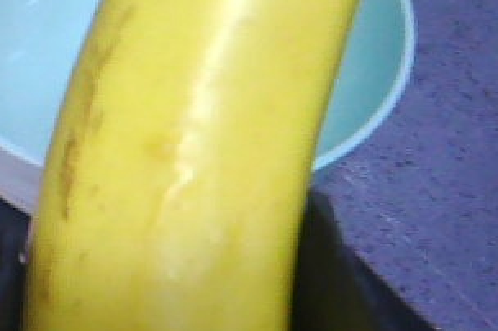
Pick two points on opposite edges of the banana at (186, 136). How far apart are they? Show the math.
Physical size ~ 3.6 cm
Opposite edges: (62, 114), (311, 160)
Size in pixels = sqrt((311 - 62)**2 + (160 - 114)**2) = 253 px
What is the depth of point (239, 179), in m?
0.105
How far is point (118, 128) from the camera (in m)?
0.106
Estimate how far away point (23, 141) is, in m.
0.342
